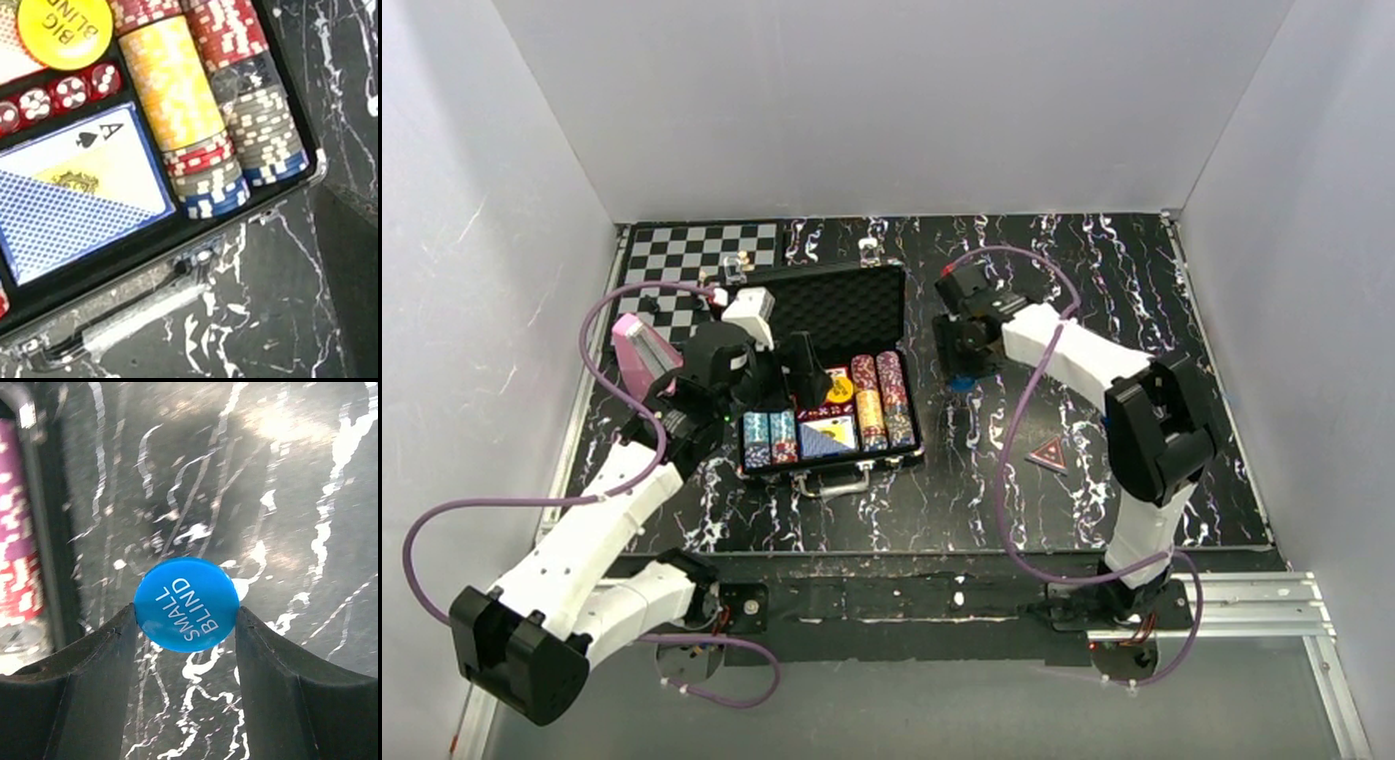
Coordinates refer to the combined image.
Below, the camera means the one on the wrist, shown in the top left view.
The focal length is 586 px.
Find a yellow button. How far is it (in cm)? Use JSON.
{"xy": [66, 18], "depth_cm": 30.4}
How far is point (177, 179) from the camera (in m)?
0.320
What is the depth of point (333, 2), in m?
0.411
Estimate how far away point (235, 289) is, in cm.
36.7
